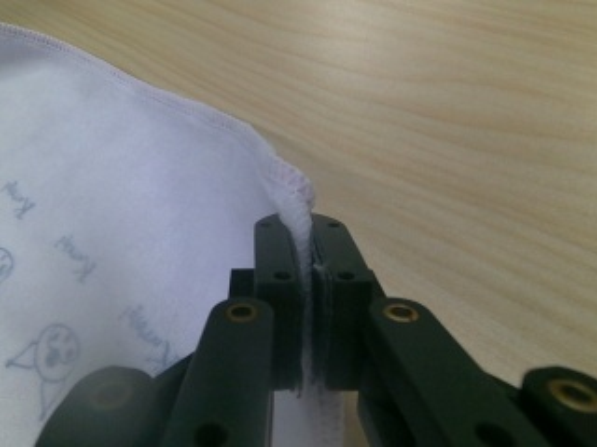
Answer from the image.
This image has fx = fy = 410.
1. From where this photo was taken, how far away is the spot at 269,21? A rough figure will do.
~21 cm
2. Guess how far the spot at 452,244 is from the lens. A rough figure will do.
~14 cm
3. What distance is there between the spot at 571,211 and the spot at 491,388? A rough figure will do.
~10 cm
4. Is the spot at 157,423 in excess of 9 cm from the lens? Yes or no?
no
